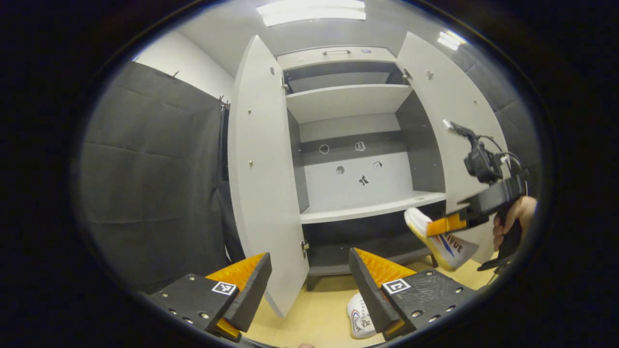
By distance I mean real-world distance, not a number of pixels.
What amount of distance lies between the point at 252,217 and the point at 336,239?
47.5 cm

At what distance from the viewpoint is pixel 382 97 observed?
20.83 inches

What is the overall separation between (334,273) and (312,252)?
14.7 centimetres

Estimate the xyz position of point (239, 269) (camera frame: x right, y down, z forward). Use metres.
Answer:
(-0.056, 0.085, 0.094)

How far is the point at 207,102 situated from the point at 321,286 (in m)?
1.616

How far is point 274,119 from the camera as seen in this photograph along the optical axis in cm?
36.2

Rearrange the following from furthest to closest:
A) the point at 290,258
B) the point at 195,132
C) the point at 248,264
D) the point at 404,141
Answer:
the point at 195,132 → the point at 404,141 → the point at 290,258 → the point at 248,264

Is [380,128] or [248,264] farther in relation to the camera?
[380,128]

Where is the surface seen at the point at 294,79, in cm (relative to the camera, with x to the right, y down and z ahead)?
(-7.1, -53.0, 60.4)

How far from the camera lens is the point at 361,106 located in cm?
60.5

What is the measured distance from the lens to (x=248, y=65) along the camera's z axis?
232 mm

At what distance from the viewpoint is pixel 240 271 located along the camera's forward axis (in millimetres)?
91

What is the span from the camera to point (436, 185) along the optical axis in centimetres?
40.0

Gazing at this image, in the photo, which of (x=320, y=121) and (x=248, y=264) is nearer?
(x=248, y=264)

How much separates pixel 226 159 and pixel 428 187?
1.149 meters

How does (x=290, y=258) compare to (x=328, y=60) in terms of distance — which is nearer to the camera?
(x=290, y=258)

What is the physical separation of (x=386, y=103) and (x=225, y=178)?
1057 millimetres

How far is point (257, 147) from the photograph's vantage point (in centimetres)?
25.3

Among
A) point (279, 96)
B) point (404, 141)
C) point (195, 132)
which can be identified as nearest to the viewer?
point (279, 96)

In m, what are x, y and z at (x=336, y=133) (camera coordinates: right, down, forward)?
(0.127, -0.224, 0.675)

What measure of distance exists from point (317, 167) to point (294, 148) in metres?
0.167

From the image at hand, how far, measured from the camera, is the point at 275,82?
405 millimetres

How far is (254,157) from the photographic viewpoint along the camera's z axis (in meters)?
0.239
